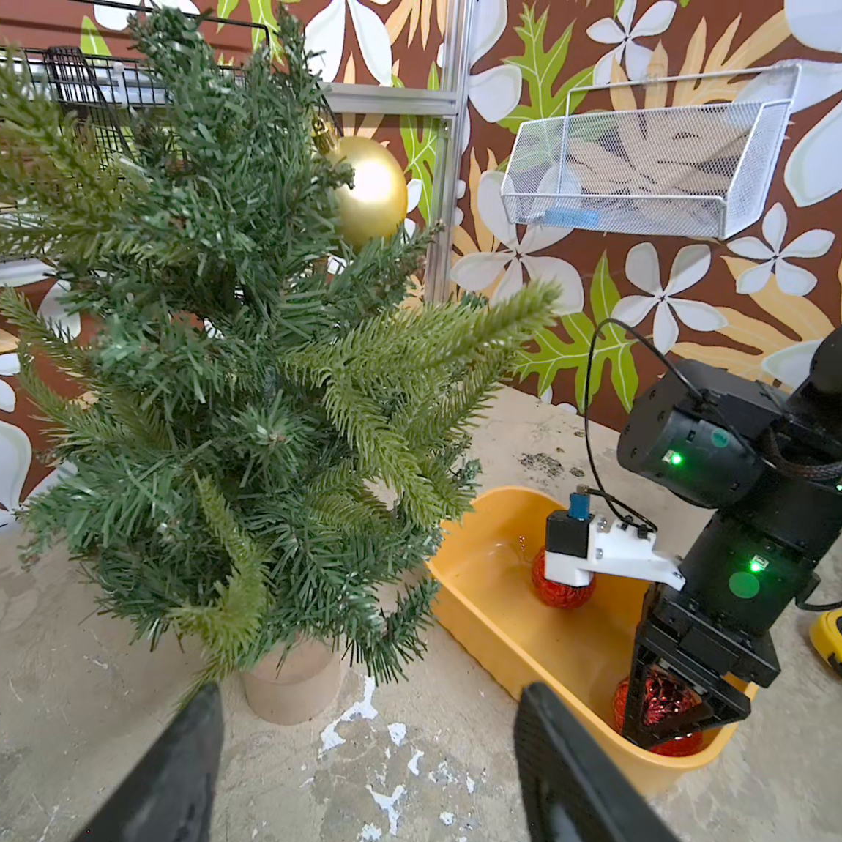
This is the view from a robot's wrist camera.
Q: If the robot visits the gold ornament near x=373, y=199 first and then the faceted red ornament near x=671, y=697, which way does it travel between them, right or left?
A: right
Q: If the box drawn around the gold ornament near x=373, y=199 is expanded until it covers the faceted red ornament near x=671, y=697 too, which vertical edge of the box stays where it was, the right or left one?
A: left
